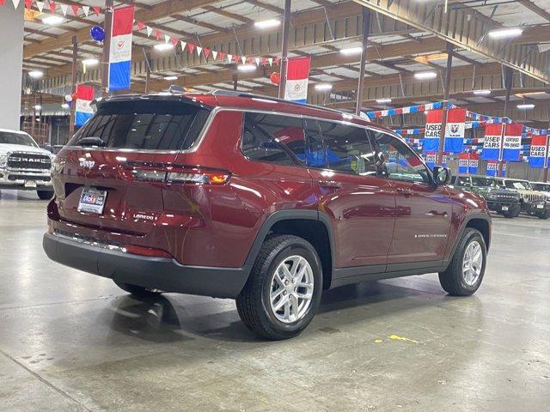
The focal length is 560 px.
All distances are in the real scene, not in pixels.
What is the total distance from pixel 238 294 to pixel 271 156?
3.37 ft

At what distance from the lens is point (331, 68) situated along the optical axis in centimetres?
2659

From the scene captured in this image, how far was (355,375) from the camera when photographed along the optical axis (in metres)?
3.60

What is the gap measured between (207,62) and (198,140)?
20.3 meters

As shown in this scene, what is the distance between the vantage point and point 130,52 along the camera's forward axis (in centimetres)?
1361

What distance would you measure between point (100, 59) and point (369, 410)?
28.7 m

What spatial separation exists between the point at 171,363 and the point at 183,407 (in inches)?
26.0

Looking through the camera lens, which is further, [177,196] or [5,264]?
[5,264]

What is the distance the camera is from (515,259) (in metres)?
9.76

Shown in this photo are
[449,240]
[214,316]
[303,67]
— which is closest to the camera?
[214,316]

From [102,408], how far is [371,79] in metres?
28.0

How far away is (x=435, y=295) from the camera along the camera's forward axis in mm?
6332

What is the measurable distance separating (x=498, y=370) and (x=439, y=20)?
14632mm

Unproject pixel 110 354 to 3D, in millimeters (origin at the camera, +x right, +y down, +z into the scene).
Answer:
(-1073, 967, 3676)

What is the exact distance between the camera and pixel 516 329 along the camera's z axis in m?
5.06

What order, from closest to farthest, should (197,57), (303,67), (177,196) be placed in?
(177,196) → (303,67) → (197,57)

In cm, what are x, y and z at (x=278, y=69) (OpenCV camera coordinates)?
(14, -642, 2658)

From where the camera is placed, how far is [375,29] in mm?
18219

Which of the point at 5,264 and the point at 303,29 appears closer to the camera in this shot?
the point at 5,264

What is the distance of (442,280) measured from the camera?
6.31 m

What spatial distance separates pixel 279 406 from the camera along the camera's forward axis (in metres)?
3.05

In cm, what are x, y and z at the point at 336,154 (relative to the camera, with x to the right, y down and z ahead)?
(51, -43, 466)

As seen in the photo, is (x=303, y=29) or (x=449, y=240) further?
(x=303, y=29)
